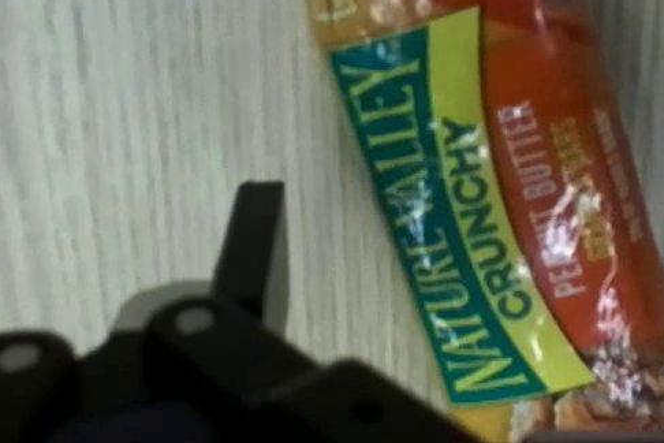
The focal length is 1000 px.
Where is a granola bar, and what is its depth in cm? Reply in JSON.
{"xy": [482, 156], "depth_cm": 15.5}
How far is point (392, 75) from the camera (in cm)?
15.3
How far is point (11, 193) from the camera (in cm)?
19.1
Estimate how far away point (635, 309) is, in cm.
16.1
